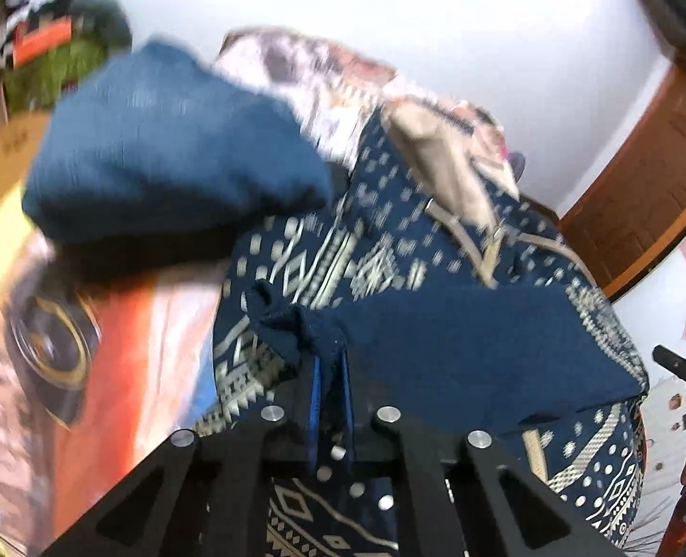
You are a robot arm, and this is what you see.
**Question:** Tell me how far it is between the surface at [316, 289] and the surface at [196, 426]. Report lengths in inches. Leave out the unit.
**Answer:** 5.4

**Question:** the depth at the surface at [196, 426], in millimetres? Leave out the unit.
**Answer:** 175

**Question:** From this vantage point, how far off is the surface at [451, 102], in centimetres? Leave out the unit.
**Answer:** 59.9

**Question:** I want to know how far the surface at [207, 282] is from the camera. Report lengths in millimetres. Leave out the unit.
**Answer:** 249

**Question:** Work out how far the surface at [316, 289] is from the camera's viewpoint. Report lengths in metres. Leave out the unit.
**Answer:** 0.200

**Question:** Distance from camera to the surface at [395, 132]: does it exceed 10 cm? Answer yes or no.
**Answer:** yes

